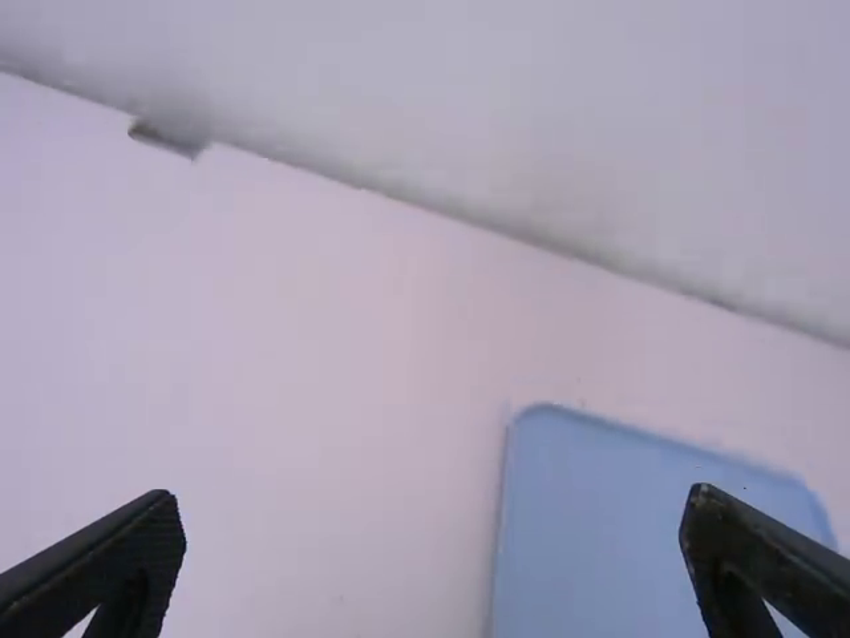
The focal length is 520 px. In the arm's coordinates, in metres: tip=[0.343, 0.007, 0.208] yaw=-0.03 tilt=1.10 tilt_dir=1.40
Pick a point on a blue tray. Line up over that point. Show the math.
Blue tray: at (611, 532)
Spot straight below the gripper: below the picture
Gap right in the picture ≈ 0.195 m
Gap up in the picture ≈ 0.070 m
Picture right, in the arm's axes = (cos(yaw), sin(yaw)) = (cos(-0.03), sin(-0.03)) = (1.000, -0.030)
Picture up, in the arm's axes = (-sin(yaw), cos(yaw)) = (0.030, 1.000)
Move = gap right × picture right + gap up × picture up = 0.195 × (1.000, -0.030) + 0.070 × (0.030, 1.000) = (0.197, 0.064) m
New position = tip + move = (0.343, 0.007) + (0.197, 0.064) = (0.540, 0.071) m
Length of the move = √(0.197² + 0.064²) = 0.207 m
Lined up before moving (within 0.02 m)? 0.207 ≥ 0.02, so no
